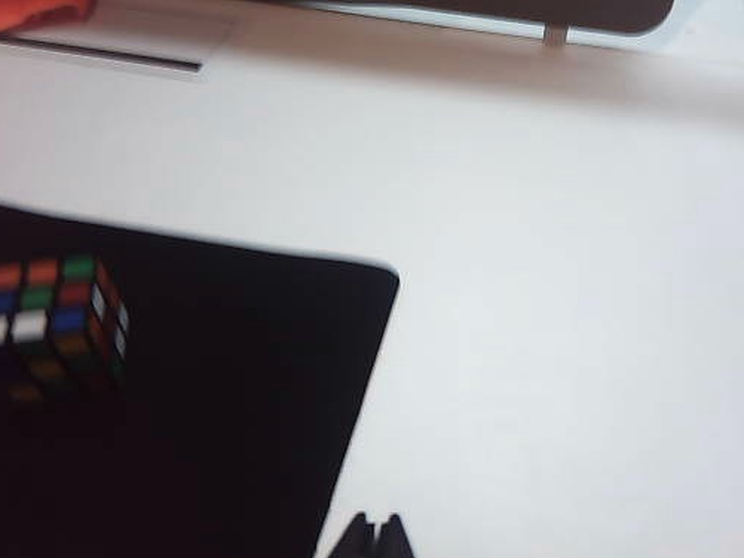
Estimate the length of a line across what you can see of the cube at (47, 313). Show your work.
Physical span ≈ 7.9 cm
Edges: (41, 258), (58, 396)
Span in the image = √((58 - 41)² + (396 - 258)²) = 139 px
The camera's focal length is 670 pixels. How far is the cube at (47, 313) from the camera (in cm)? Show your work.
Depth = focal length × physical span / span in the image = 670 × 7.9 / 139 = 38.1 cm
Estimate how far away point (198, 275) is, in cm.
45.8
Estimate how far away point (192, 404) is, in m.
0.391
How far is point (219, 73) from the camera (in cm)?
62.5
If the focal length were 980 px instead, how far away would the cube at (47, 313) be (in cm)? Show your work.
Depth = focal length × physical span / span in the image = 980 × 7.9 / 139 = 55.7 cm
